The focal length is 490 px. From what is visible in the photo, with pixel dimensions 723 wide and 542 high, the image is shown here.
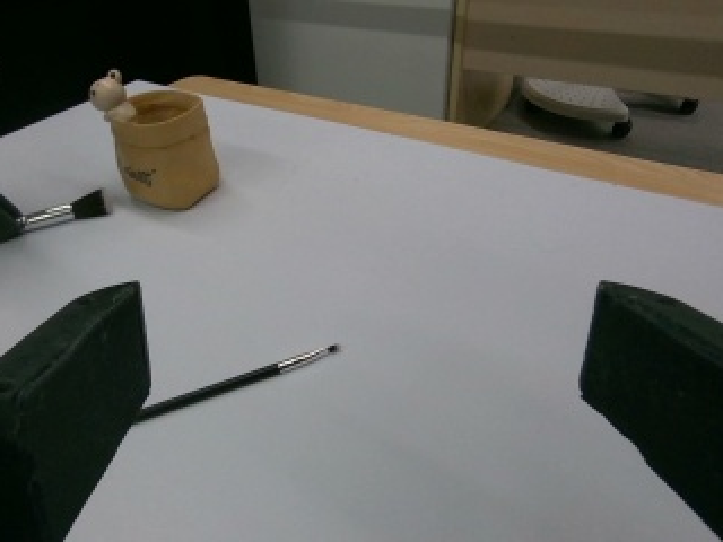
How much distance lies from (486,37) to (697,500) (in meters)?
1.547

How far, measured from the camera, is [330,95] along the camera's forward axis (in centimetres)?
169.1

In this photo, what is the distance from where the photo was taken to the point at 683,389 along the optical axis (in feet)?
0.257

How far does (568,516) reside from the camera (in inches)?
8.26

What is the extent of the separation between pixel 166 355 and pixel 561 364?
0.220 m

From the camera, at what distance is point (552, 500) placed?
0.215 metres

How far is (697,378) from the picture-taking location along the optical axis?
7.6cm

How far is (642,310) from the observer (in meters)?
0.086

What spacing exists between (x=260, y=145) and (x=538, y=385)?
349 millimetres

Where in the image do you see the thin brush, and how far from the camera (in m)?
(236,380), 0.260 m

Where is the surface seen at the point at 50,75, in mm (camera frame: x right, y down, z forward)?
(-704, -444, 1049)

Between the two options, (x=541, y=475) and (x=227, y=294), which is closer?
(x=541, y=475)

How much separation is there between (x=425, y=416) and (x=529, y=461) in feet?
0.164

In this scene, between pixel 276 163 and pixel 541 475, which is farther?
pixel 276 163

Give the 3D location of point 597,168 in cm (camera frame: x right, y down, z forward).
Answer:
(21.3, -9.4, 46.4)

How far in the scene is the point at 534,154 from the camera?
488 mm

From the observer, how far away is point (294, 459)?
229 mm

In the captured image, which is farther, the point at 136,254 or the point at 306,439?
the point at 136,254
